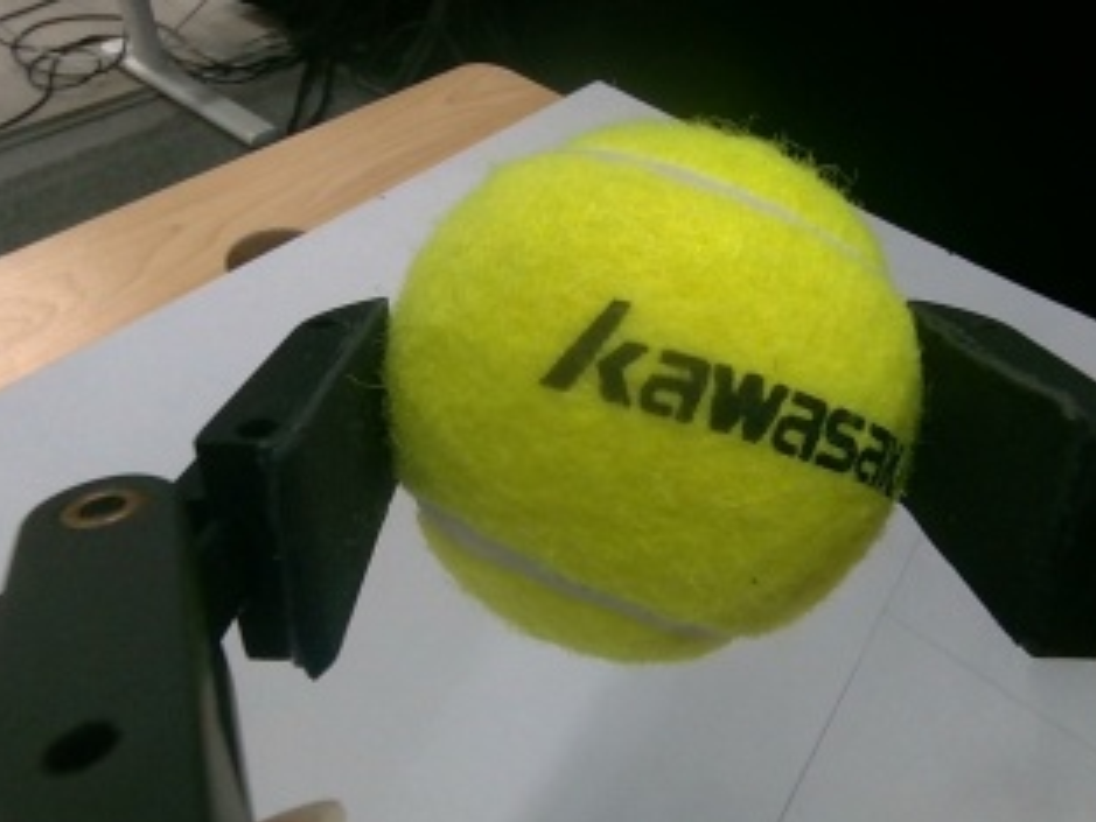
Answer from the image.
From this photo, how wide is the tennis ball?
Best guess: 2 inches.
